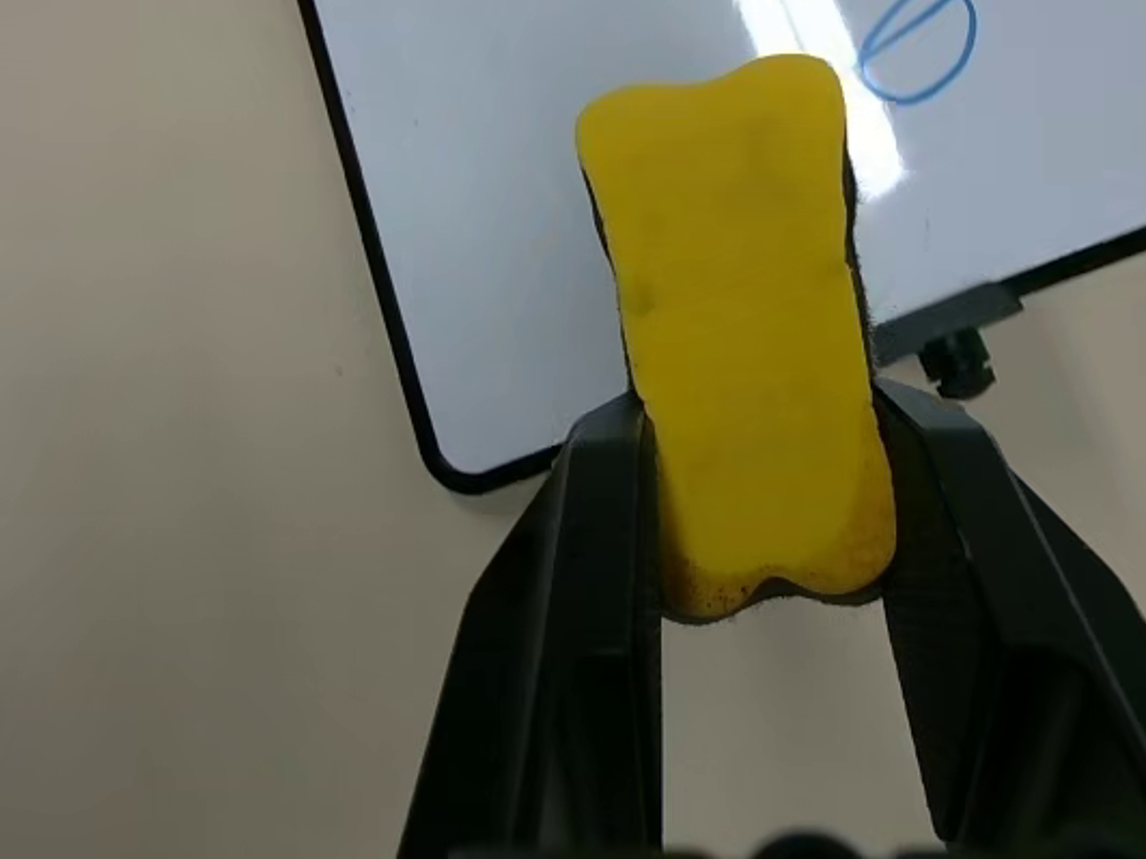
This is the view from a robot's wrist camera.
the yellow eraser @ (x=716, y=179) to the blue loop drawing @ (x=877, y=39) straight line (centimetres): 11.8
width (the yellow eraser @ (x=716, y=179)) (centimetres): 2.5
distance camera to the yellow eraser @ (x=716, y=179) (centimetres): 9.9
